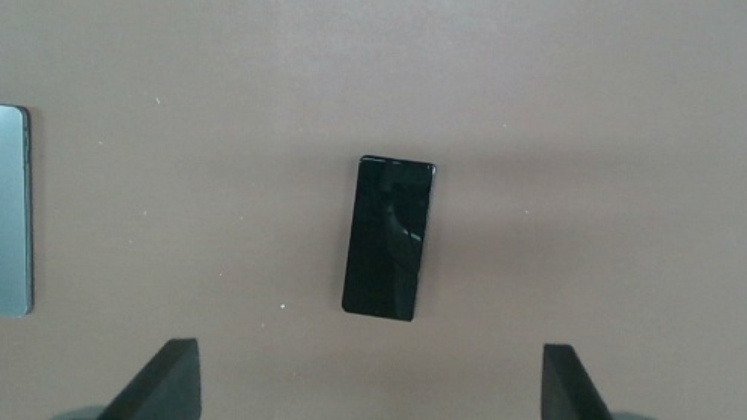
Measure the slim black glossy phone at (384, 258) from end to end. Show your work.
Physical size ≈ 15.5 cm
Opposite edges: (377, 315), (397, 160)
Size in the image = √((397 - 377)² + (315 - 160)²) = 156 px
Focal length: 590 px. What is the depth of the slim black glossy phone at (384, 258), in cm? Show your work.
Distance from the camera = focal length × physical size / size in the image = 590 × 15.5 / 156 = 58.6 cm
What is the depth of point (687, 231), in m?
0.562
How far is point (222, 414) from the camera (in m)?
0.599
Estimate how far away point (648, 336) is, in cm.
57.7
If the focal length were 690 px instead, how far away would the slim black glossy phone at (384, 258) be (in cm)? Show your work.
Distance from the camera = focal length × physical size / size in the image = 690 × 15.5 / 156 = 68.6 cm
